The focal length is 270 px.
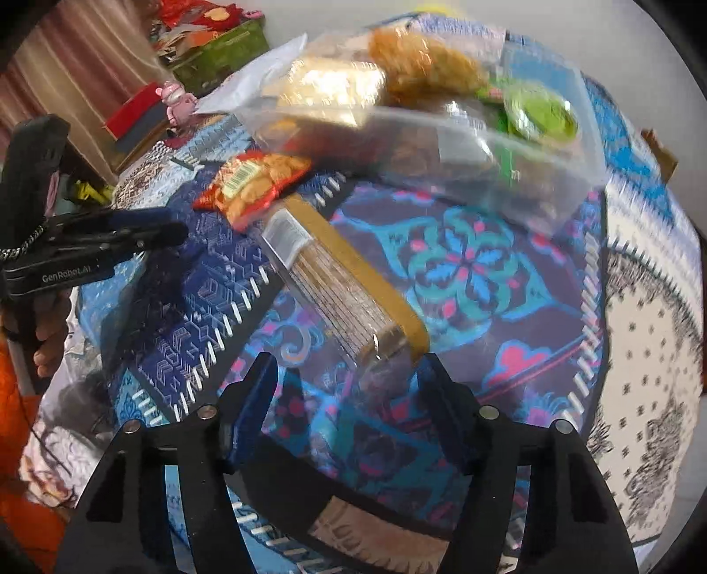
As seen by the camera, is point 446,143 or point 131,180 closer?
point 446,143

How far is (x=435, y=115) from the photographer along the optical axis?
0.150 metres

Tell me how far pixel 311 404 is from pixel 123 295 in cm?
21.4

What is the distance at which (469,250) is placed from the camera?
151 millimetres

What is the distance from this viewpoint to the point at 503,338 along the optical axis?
0.125m

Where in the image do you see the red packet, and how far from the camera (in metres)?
(254, 183), 0.186 metres

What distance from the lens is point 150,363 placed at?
0.517 feet

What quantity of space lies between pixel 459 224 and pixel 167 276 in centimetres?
22.3

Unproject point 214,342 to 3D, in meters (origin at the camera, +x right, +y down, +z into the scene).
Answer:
(-0.082, 0.031, 0.155)

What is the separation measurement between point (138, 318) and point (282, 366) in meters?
0.144

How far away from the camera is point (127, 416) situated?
0.467 feet

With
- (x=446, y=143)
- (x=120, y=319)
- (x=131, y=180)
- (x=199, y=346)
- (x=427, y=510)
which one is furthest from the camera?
(x=131, y=180)

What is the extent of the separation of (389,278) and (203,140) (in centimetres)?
38.5

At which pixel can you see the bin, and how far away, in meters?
(442,133), 0.121 meters

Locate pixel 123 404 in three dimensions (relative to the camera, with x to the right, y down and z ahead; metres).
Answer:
(-0.175, 0.087, 0.148)

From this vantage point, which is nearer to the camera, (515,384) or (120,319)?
(515,384)

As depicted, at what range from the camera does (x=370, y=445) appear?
114 mm

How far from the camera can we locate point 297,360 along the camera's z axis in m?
0.140

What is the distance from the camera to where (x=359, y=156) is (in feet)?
0.584
